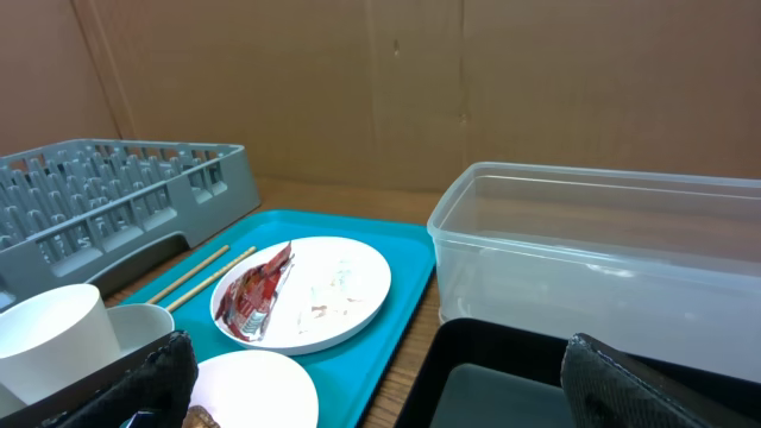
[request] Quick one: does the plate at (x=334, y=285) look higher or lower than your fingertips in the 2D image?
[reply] In the 2D image, the plate at (x=334, y=285) appears higher than the fingertips.
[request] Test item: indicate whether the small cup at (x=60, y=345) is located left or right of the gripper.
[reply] Hmm, left.
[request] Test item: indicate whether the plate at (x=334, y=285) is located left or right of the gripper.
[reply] Hmm, left.
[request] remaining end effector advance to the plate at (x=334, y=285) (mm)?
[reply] Estimated 278 millimetres.
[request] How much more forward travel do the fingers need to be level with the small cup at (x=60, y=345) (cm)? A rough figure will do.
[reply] Approximately 12 centimetres.
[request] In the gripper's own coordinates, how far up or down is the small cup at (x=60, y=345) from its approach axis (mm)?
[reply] It's 118 millimetres down in the gripper's frame.
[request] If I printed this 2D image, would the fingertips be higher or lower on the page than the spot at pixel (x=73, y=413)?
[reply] In the 2D image, the fingertips appear higher than the spot at pixel (x=73, y=413).
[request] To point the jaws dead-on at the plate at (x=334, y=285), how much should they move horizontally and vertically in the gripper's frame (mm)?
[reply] Move the gripper 48 millimetres left and 177 millimetres down.
